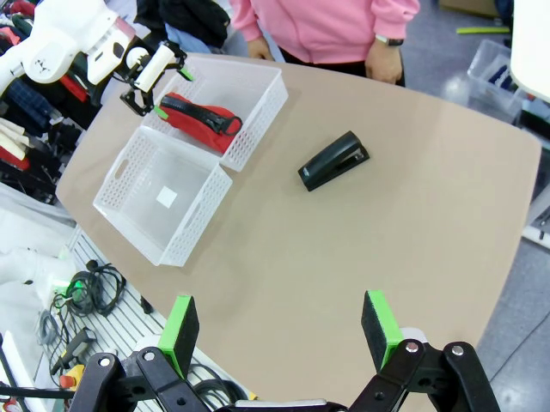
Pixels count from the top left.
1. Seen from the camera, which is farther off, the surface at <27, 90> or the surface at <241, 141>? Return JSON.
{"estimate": "surface at <27, 90>"}
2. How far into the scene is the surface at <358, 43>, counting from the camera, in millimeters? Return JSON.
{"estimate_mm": 624}
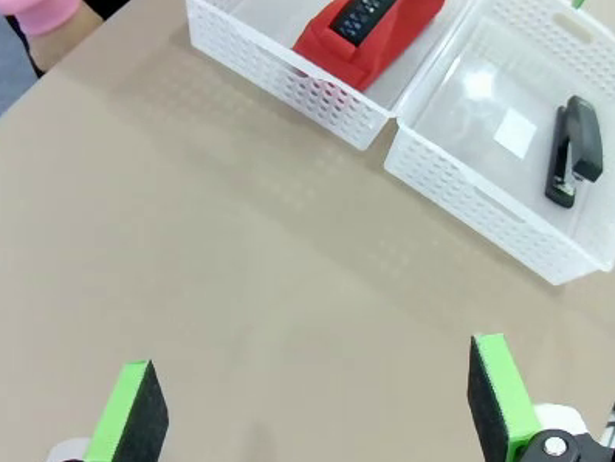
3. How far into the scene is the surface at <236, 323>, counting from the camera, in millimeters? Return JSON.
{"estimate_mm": 413}
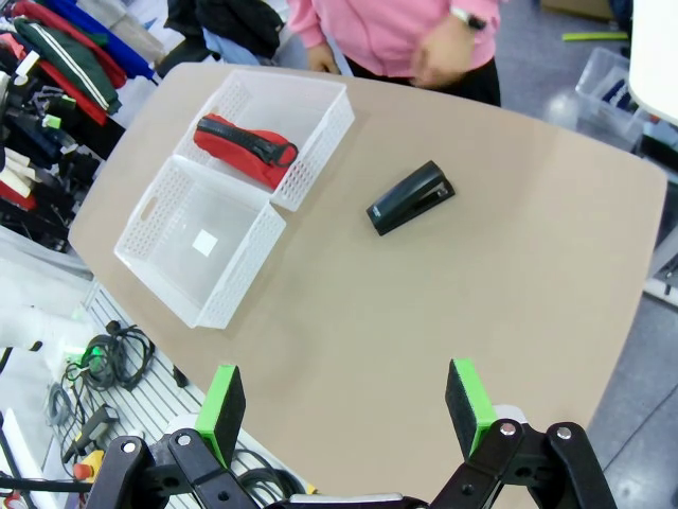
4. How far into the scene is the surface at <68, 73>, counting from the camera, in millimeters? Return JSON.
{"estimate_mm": 1317}
